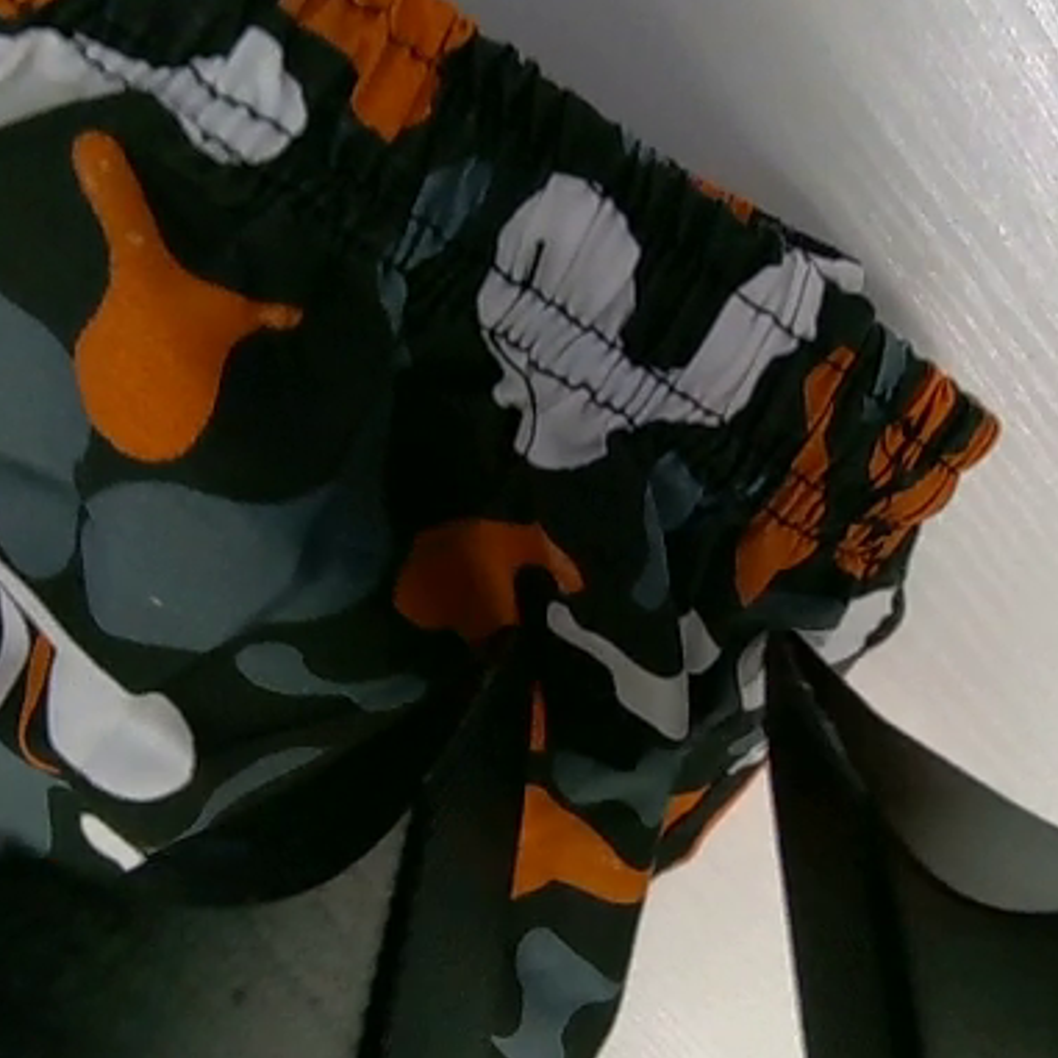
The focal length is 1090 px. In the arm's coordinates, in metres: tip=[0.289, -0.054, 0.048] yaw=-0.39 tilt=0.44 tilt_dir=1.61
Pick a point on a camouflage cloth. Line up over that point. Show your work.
Camouflage cloth: pixel (248, 351)
Where the gripper would land: (641, 654)
Error right in the image ≈ -0.034 m
Error up in the image ≈ 0.050 m
Image right, in the arm's axes = (cos(yaw), sin(yaw)) = (cos(-0.39), sin(-0.39)) = (0.925, -0.380)
Image up, in the arm's axes = (-sin(yaw), cos(yaw)) = (0.380, 0.925)
Move = error right · image right + error up · image up = -0.034 · (0.925, -0.380) + 0.050 · (0.380, 0.925) = (-0.012, 0.059) m
Target = tip + move = (0.289, -0.054) + (-0.012, 0.059) = (0.277, 0.005) m
Length of the move = √((-0.012)² + 0.059²) = 0.060 m
Lined up before the move (within 0.02 m)? 0.060 ≥ 0.02, so no
